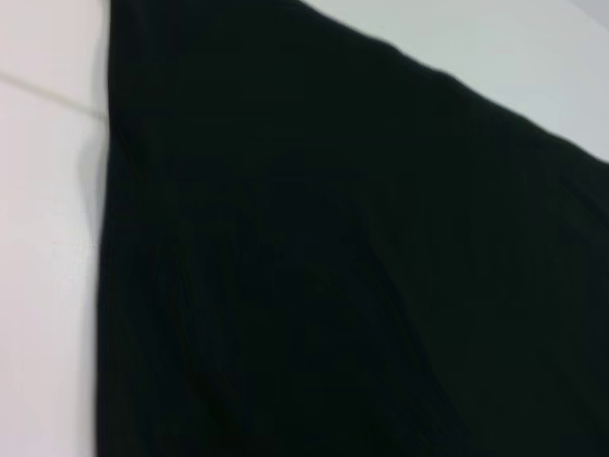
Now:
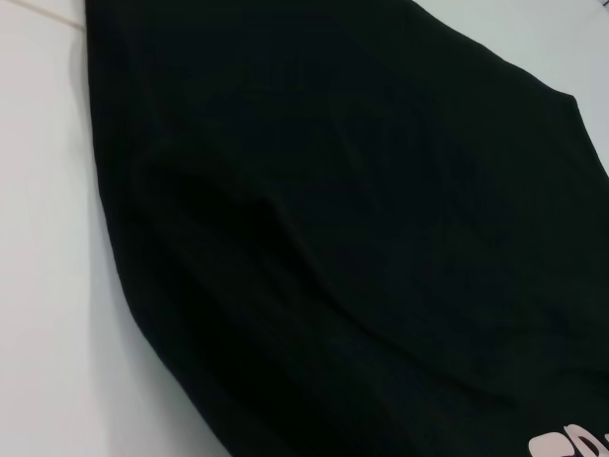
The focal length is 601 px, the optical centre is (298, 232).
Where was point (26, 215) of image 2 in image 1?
[23, 329]
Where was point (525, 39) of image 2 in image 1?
[573, 114]
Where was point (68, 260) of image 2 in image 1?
[63, 378]
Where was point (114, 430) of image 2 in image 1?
out of view
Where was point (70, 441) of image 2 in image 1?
out of view
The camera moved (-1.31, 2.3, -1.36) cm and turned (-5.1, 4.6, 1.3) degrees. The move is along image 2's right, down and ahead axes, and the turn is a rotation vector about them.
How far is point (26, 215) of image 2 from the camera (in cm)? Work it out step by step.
Match in image 1: (23, 329)
Lens distortion: small
Without the rotation = (23, 329) rotated by (5.1, -4.6, -1.3) degrees = (-32, 284)
Shift in y = 284 - 215 = 69 px
Pixels from centre = 284 - 232 = 52 px
Depth = (focal length · move down - pixels from centre · move ahead) / shift = (601 · 2.3 - 52 · (-1.36)) / 69 = (1382.3 - (-70.72)) / 69 = 1453.02 / 69 = 21.1 cm
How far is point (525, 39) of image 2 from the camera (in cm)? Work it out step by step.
Match in image 1: (573, 114)
Lens distortion: small
Without the rotation = (573, 114) rotated by (5.1, -4.6, -1.3) degrees = (519, 56)
Shift in y = 56 - 39 = 17 px
Pixels from centre = 56 - 232 = -176 px
Depth = (focal length · move down - pixels from centre · move ahead) / shift = (601 · 2.3 - (-176) · (-1.36)) / 17 = (1382.3 - 239.36) / 17 = 1142.94 / 17 = 67.2 cm
